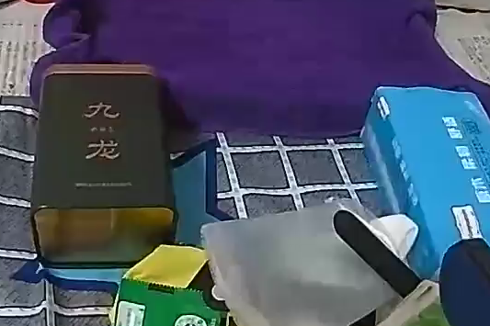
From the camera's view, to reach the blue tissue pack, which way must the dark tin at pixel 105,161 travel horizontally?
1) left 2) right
2

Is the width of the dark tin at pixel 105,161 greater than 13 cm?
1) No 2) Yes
1

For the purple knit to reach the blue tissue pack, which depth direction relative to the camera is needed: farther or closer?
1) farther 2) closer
2

